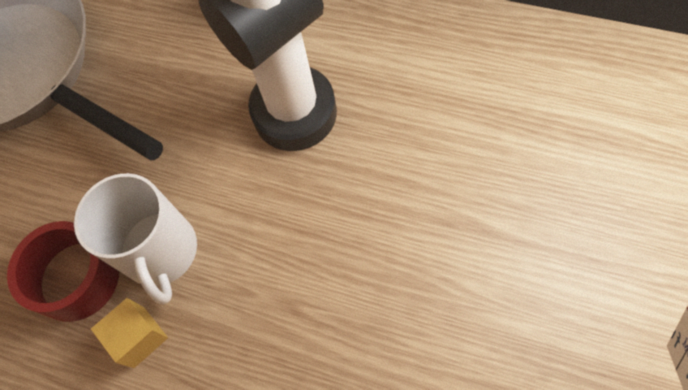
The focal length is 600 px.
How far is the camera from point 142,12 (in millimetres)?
773

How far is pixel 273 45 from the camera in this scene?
51.2 centimetres

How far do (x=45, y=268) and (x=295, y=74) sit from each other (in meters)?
0.342

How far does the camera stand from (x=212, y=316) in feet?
2.001

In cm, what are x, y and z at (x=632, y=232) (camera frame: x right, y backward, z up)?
(29.1, -60.6, -3.8)

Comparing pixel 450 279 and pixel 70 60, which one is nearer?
pixel 450 279

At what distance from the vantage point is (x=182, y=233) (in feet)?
1.961

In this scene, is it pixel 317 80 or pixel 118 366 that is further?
pixel 317 80

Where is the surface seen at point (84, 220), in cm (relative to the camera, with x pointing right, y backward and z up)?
(-24.4, -56.5, -2.4)

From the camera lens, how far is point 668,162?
0.632 meters

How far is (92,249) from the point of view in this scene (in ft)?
1.806

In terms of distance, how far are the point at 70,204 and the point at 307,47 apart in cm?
32.7

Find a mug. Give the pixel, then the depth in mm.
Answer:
(128, 223), 641 mm

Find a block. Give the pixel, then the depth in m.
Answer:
(129, 333), 0.567 m

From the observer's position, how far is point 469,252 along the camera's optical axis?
61.3 cm

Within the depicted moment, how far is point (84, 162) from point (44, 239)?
0.112 meters

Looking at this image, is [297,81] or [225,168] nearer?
[297,81]

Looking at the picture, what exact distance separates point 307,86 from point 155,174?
20.6 cm

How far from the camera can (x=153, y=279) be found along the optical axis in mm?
607
